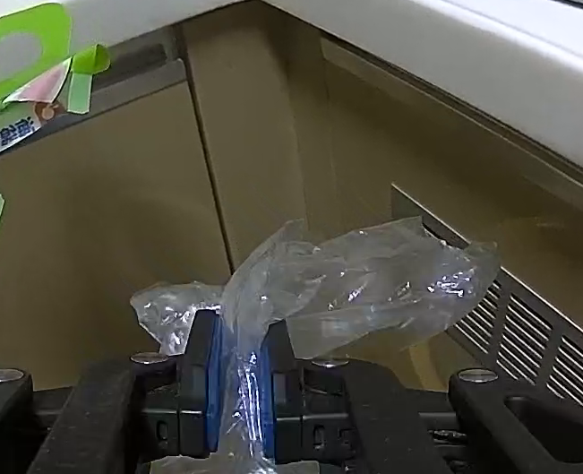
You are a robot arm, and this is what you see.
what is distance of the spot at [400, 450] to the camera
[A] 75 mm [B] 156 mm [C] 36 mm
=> [A]
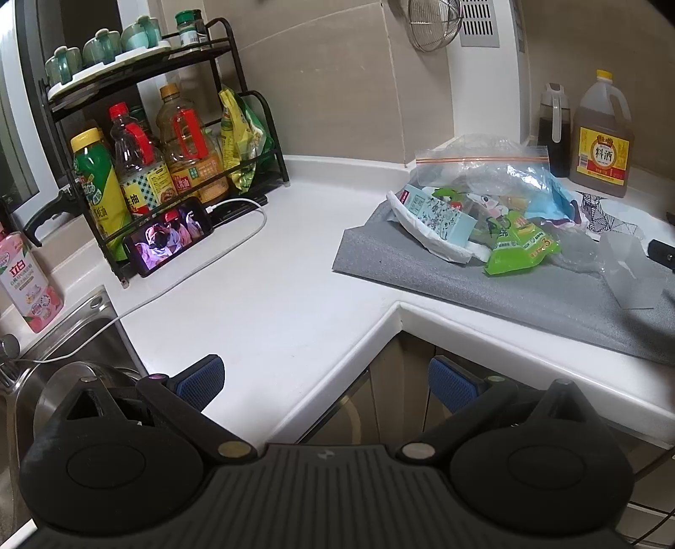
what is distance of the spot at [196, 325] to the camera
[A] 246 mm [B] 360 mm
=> [B]
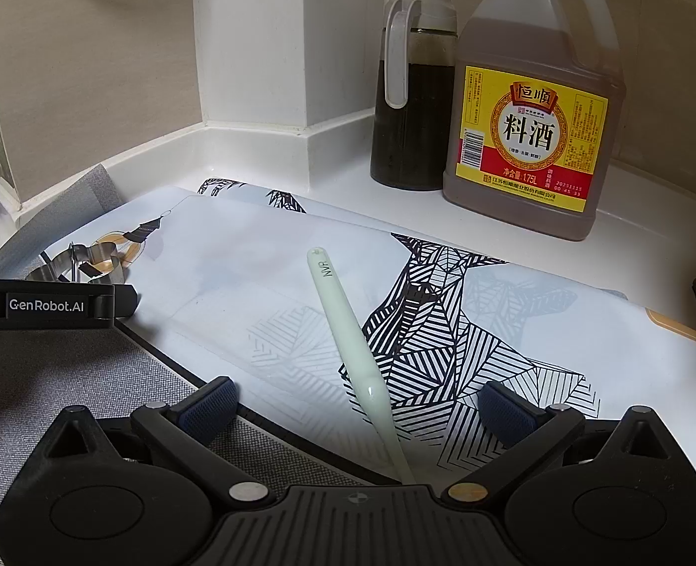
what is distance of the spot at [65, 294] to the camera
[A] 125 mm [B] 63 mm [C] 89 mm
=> [A]
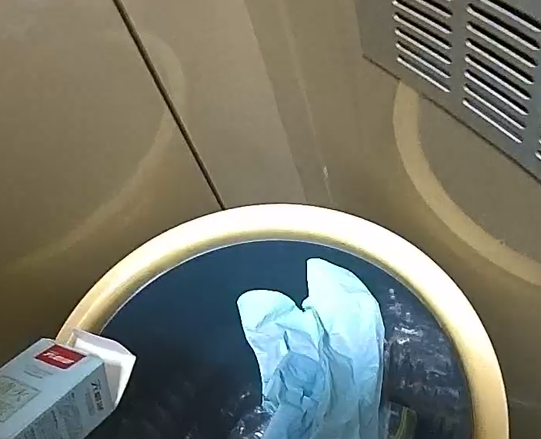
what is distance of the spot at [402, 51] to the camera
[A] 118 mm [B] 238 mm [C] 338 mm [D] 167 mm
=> [B]
